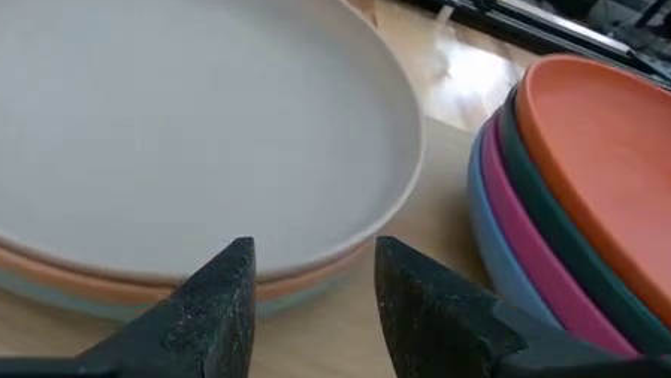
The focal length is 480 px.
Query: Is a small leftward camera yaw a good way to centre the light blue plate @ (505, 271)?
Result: no
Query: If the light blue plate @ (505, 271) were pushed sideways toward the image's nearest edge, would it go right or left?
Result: right
